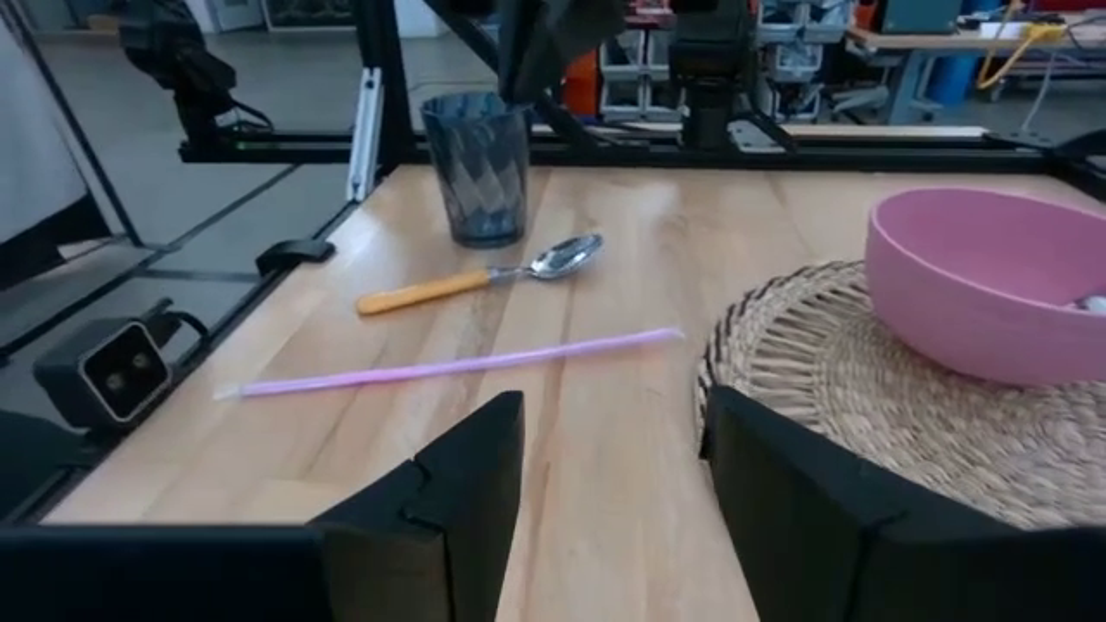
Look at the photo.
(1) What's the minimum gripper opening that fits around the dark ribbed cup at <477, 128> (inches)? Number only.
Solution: 2.9
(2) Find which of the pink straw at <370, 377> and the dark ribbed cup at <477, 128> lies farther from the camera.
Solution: dark ribbed cup
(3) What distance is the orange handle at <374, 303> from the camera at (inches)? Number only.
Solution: 15.8
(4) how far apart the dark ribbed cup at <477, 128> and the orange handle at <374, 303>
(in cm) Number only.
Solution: 15.2
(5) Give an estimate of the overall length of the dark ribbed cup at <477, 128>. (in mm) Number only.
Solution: 129
